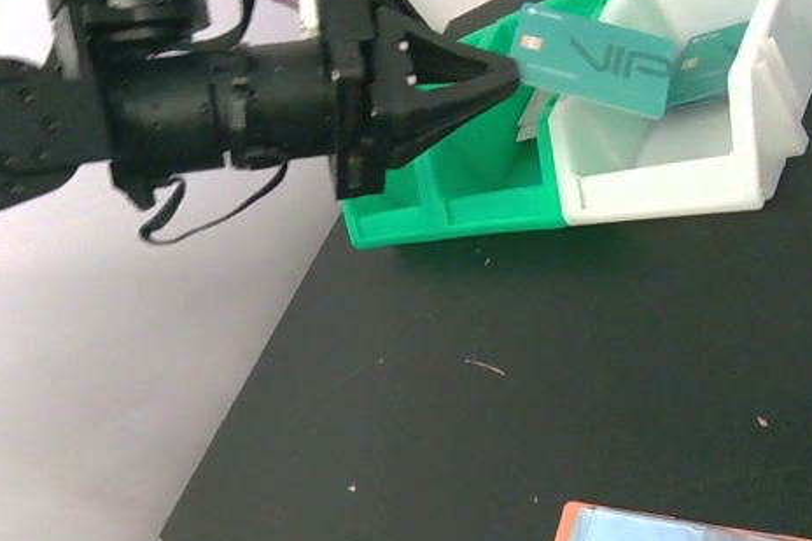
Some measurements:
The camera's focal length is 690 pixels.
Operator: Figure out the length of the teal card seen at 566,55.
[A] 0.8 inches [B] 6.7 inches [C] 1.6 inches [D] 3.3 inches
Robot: D
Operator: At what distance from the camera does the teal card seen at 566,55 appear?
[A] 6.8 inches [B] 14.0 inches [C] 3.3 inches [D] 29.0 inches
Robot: B
